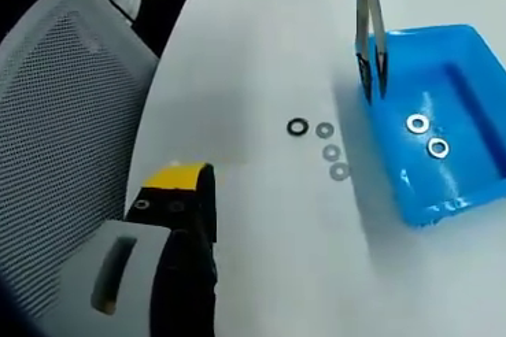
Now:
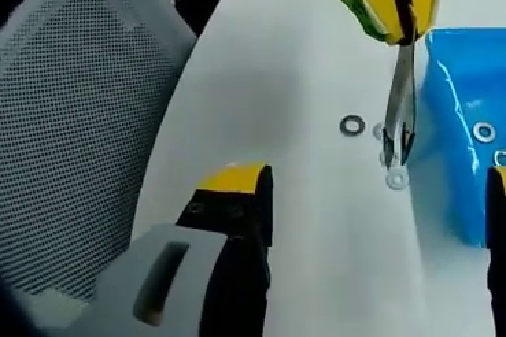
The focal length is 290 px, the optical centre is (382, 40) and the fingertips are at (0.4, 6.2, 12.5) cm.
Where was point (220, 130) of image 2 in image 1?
[184, 144]
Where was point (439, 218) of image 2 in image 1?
[380, 205]
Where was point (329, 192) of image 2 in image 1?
[281, 188]
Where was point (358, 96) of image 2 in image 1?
[302, 100]
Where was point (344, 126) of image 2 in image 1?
[290, 128]
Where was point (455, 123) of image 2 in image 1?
[390, 118]
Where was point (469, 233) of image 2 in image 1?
[407, 218]
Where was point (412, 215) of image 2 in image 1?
[355, 204]
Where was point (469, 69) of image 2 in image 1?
[404, 65]
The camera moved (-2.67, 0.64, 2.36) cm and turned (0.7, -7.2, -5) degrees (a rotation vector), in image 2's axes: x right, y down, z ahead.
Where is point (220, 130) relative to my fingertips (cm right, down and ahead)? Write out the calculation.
Match in image 1: (184, 144)
Lens distortion: too large to triangulate
Depth by eye ≈ 19.9 cm
Right of the camera ≈ -13.1 cm
Down from the camera ≈ 7.3 cm
From the fingertips = (right, down, depth) - fingertips = (-13.1, 7.3, 19.9) - (0.4, 6.2, 12.5) = (-13.5, 1.1, 7.4) cm
Between the fingers? no
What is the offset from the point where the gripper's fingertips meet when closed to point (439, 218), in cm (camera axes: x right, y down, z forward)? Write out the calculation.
Match in image 1: (380, 205)
Lens distortion: too large to triangulate
Depth by eye ≈ 16.3 cm
Right of the camera ≈ 3.7 cm
Down from the camera ≈ 11.8 cm
From the fingertips = (right, down, depth) - fingertips = (3.7, 11.8, 16.3) - (0.4, 6.2, 12.5) = (3.3, 5.6, 3.8) cm
Between the fingers? no
